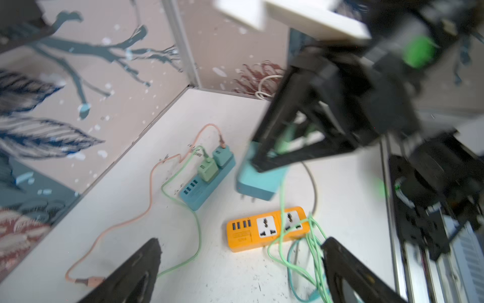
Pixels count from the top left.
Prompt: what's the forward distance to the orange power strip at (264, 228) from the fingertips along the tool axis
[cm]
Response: 17 cm

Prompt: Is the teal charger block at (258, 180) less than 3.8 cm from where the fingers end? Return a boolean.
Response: false

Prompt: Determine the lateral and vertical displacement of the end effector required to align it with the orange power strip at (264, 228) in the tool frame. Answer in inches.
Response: right by 2 in, down by 8 in

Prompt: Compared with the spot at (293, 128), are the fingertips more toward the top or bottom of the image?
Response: bottom

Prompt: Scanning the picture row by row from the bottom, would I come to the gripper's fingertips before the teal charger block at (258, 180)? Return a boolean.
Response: true

